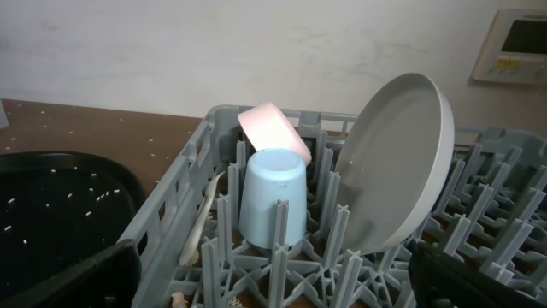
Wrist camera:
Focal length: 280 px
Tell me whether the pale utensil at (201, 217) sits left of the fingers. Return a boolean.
true
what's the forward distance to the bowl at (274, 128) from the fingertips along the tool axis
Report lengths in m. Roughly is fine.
Something like 0.24 metres.
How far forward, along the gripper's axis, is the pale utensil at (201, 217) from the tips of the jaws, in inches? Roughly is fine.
7 inches.
